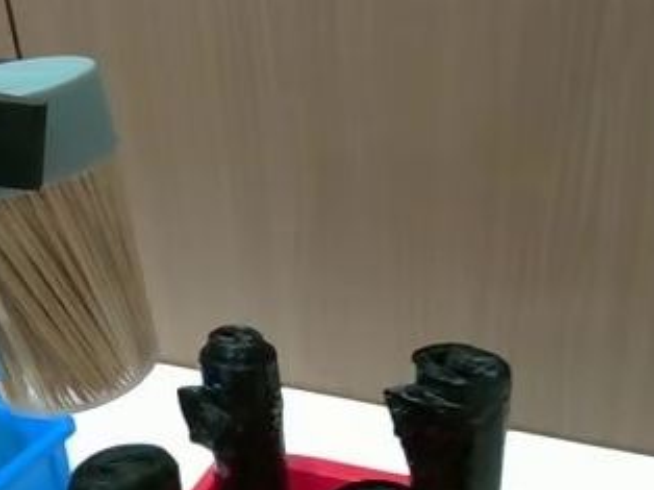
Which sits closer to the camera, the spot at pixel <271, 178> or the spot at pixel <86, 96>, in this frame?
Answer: the spot at pixel <86, 96>
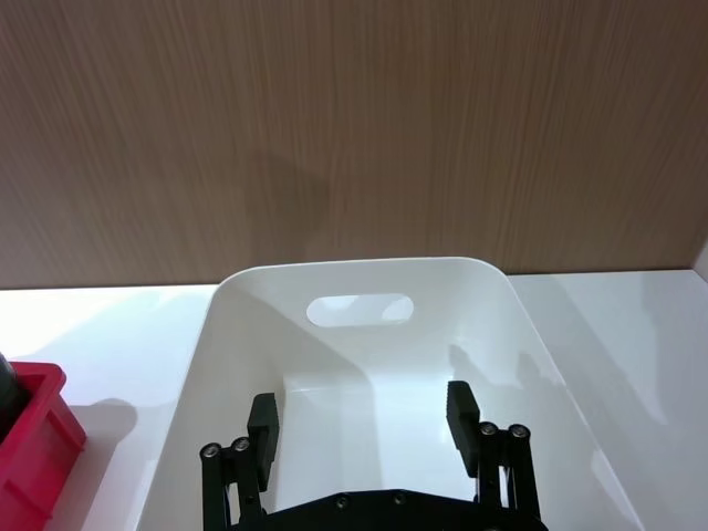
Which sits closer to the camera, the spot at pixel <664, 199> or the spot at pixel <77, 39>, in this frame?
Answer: the spot at pixel <77, 39>
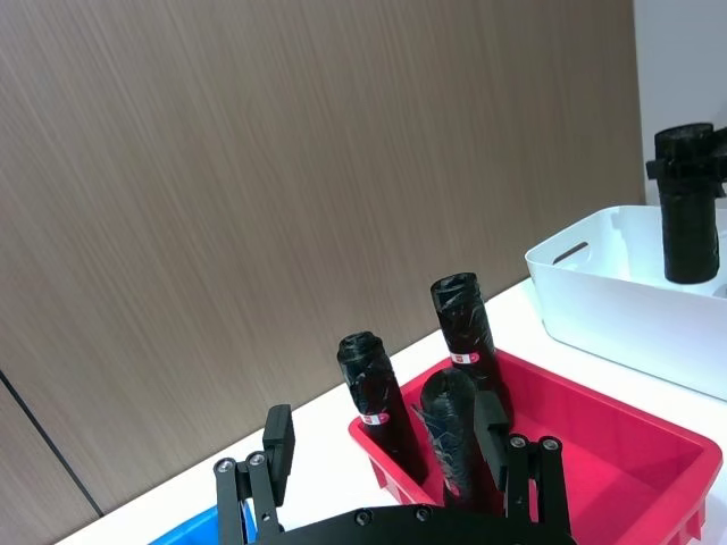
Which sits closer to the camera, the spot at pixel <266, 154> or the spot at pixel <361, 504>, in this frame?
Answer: the spot at pixel <361, 504>
